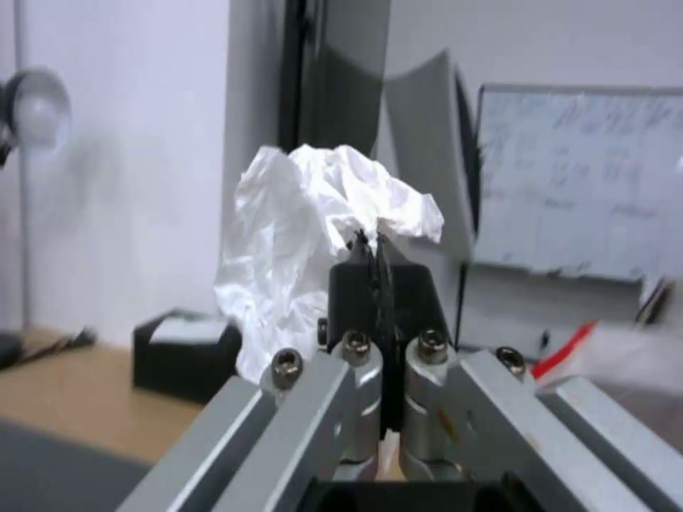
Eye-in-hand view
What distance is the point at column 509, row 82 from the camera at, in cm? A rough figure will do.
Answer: 258 cm
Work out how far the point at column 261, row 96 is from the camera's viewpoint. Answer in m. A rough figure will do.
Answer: 0.86 m
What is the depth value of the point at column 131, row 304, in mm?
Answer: 828 mm
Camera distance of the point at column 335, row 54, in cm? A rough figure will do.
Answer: 90 cm
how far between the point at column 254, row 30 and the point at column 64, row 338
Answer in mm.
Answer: 700 mm
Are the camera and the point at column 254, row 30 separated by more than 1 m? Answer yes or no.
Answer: no
